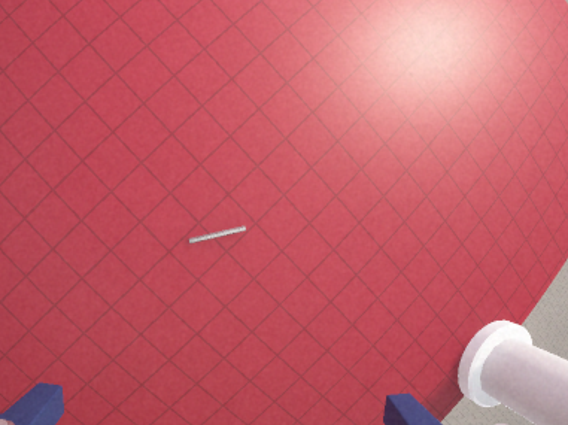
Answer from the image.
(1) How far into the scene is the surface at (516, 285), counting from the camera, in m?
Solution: 0.459
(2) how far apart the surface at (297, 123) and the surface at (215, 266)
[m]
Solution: 0.128
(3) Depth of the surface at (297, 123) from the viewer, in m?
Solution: 0.373
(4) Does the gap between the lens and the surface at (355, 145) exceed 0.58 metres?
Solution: no
